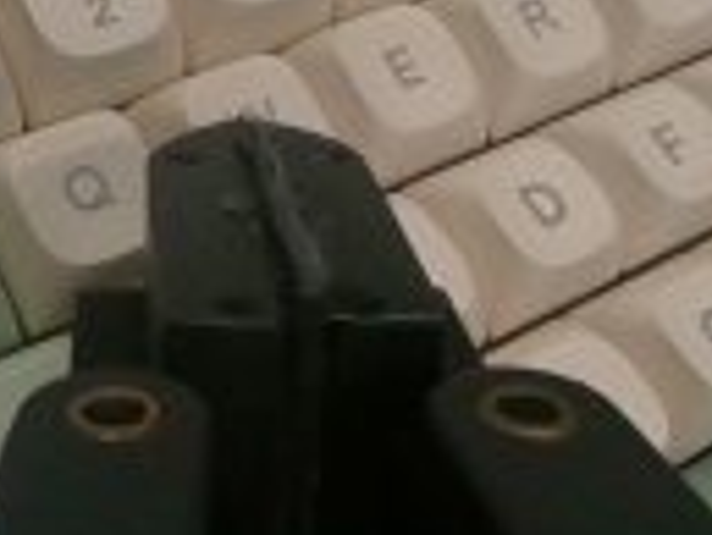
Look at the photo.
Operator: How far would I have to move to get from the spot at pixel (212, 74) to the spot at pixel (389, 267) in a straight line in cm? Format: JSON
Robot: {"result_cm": 4.3}
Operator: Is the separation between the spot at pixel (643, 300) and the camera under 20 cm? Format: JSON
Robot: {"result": true}
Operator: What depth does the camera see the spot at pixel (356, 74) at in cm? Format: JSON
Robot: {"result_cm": 12.3}
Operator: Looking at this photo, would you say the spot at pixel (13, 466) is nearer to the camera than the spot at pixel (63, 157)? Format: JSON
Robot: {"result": true}
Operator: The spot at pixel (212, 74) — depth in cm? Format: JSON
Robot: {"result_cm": 11.8}
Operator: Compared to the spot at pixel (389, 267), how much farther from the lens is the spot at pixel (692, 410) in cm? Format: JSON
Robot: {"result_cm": 3.9}
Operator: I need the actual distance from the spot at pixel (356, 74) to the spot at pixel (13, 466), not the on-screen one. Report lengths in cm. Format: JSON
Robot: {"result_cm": 6.8}
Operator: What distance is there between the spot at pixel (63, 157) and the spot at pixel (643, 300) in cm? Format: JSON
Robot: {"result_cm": 5.9}
